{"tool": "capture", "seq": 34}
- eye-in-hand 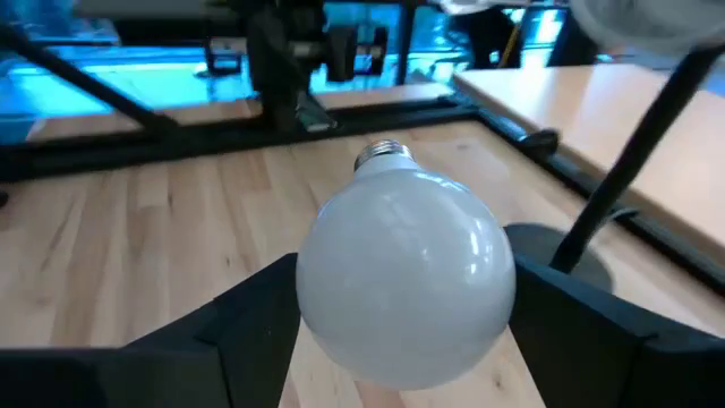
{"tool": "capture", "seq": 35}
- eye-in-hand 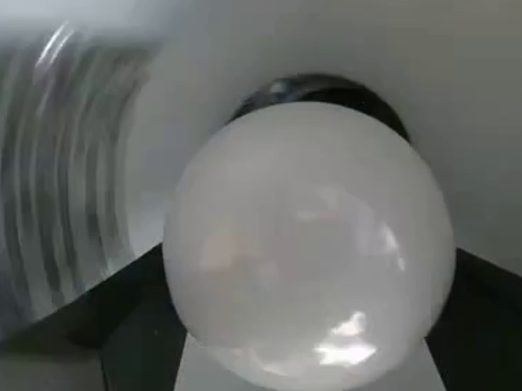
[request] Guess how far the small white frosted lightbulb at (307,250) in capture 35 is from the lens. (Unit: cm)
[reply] 7.5 cm
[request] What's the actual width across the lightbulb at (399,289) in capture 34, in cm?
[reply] 5.2 cm
